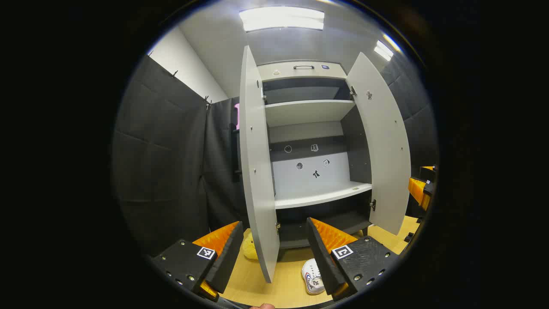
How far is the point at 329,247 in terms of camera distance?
0.266 ft

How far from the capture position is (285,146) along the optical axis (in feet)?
2.452

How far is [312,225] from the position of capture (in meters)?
0.124

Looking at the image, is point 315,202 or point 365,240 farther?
point 315,202

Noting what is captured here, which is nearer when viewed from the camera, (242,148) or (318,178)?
(242,148)

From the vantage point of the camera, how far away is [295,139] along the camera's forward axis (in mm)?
748

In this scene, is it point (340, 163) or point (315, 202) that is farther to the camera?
point (340, 163)

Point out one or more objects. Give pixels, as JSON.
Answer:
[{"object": "wooden floor", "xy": [257, 283]}, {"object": "white shoe", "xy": [312, 277]}]

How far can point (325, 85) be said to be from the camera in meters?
0.591

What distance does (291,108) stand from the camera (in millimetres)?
564

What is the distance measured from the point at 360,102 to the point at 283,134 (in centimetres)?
45.2

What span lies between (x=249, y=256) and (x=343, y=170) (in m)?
0.699

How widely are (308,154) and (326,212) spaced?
37.6 cm

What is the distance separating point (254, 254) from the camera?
1.347 feet

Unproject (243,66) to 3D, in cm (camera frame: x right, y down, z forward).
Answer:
(-7.9, -27.7, 28.5)

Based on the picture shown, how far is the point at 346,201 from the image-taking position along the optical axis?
630mm

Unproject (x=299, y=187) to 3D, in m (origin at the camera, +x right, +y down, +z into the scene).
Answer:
(0.143, 0.189, 0.722)

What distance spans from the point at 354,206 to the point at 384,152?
1.282 ft
